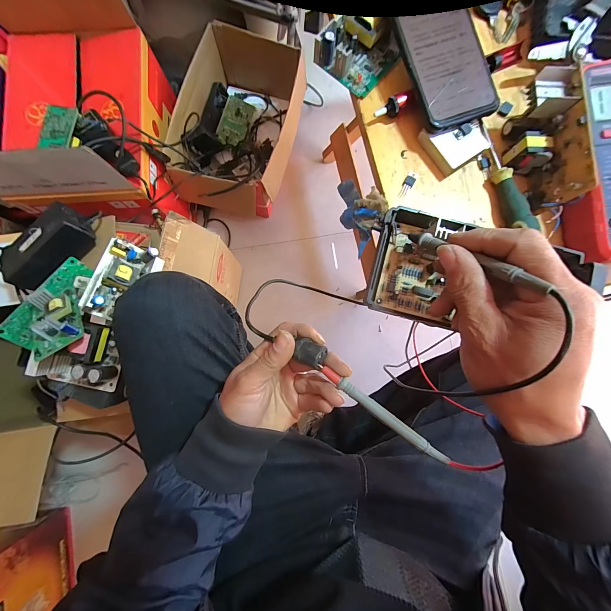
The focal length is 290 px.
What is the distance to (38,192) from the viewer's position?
54.9 cm

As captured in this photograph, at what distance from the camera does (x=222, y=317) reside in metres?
0.353

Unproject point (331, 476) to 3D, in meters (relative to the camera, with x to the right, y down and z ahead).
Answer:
(0.033, 0.218, 0.369)

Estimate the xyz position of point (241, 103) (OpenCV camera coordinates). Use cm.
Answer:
(-17.9, -56.7, 81.1)

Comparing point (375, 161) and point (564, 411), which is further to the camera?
point (375, 161)

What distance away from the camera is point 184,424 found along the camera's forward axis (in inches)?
12.22

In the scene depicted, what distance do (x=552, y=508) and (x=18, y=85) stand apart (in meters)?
1.079

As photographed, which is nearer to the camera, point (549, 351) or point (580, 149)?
point (549, 351)

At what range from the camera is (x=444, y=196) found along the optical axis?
304mm

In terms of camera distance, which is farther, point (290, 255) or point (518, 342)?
point (290, 255)

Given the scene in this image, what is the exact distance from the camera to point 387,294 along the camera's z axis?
282mm

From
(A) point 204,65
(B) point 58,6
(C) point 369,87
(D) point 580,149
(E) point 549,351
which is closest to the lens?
(E) point 549,351

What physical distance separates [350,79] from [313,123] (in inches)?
27.08

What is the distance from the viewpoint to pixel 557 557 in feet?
0.624

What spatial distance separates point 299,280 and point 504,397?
2.229 feet

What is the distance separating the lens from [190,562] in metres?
0.262

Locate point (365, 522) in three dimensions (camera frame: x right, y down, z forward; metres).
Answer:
(0.077, 0.280, 0.373)

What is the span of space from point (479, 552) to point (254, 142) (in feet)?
3.129

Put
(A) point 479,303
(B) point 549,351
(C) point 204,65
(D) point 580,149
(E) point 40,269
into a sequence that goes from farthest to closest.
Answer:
(C) point 204,65, (E) point 40,269, (D) point 580,149, (A) point 479,303, (B) point 549,351

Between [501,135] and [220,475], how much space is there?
45.3 cm

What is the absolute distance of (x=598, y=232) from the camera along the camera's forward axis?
26.5cm

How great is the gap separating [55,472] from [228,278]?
680mm

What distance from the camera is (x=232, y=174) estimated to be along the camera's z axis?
2.596 feet
